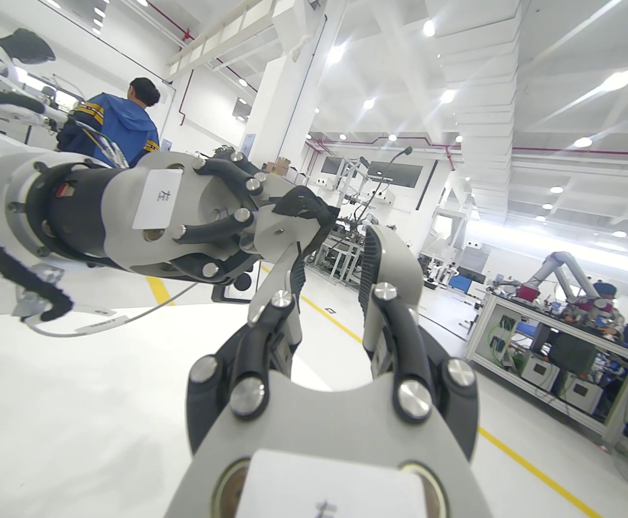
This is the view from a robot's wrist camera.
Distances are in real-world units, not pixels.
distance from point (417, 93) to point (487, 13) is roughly 6.0 feet
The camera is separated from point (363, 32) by 15.9 feet.
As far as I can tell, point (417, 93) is 16.8 feet from the camera.
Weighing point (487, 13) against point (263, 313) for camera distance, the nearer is point (263, 313).
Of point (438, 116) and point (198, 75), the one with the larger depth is point (198, 75).
